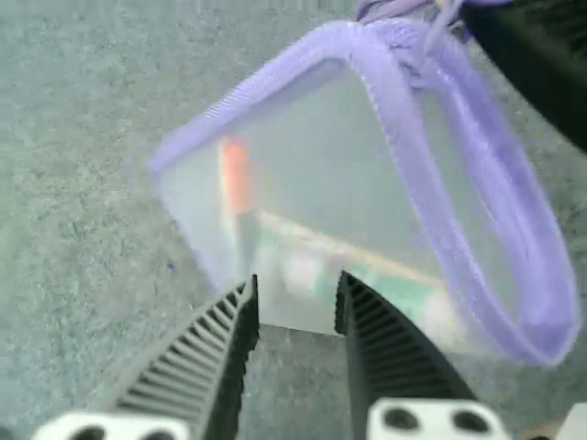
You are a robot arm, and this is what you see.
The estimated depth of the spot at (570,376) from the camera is 11.8 inches.
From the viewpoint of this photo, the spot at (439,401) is 3.2 inches away.
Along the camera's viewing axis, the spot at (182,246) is 12.5 inches out.
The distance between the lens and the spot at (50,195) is 12.8 inches.
